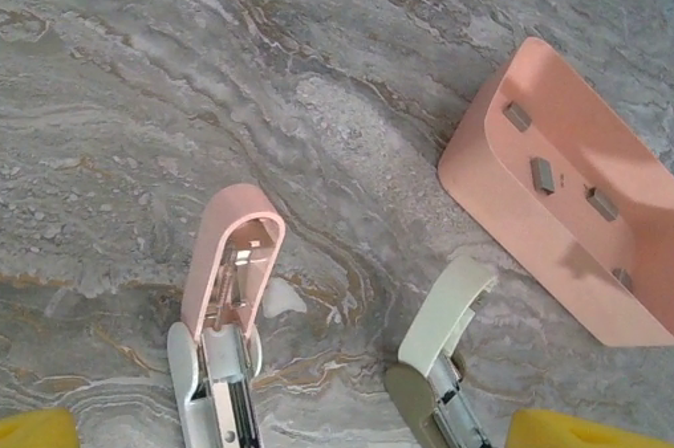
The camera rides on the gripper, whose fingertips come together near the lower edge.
Along the gripper's pointing direction, the pink stapler lies ahead of the fingertips by 0.08 metres.
The left/right displacement of the pink stapler relative to the tool tip is 0.03 metres left.
